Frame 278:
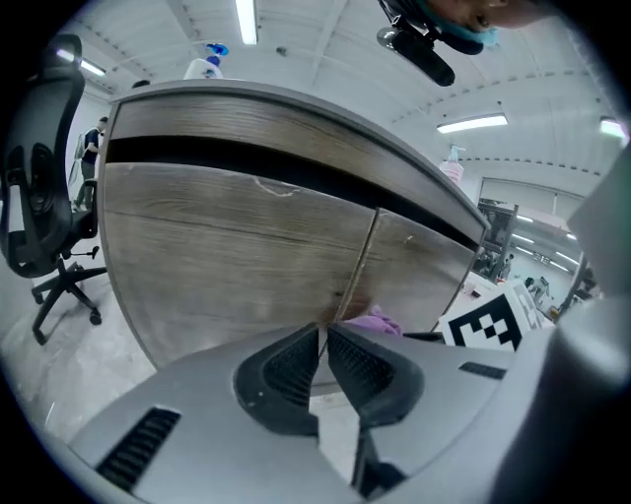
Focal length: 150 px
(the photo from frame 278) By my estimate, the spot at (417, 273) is 24.7cm from the camera.
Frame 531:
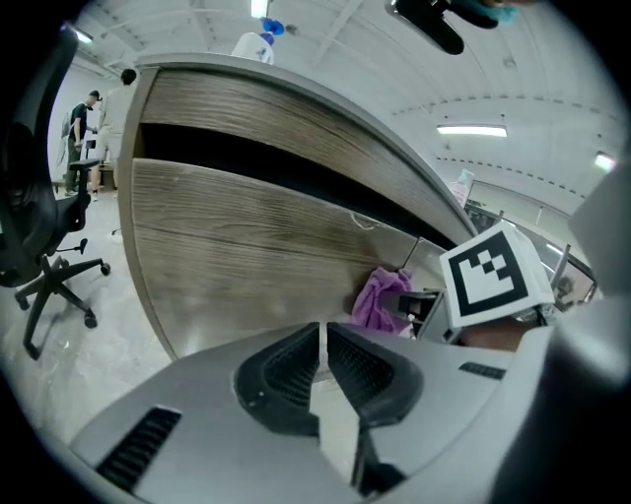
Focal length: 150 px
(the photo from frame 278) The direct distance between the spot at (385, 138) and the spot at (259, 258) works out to 20.2cm.
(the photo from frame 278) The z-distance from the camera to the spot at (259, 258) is 16.6cm.
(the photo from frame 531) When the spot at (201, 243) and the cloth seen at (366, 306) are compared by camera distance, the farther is the cloth seen at (366, 306).
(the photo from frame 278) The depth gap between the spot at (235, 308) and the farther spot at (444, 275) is 9.4cm.
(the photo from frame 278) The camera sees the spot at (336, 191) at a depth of 16.4cm.
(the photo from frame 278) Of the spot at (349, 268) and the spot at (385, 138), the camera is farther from the spot at (349, 268).
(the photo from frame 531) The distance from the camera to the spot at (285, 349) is 7.0cm.
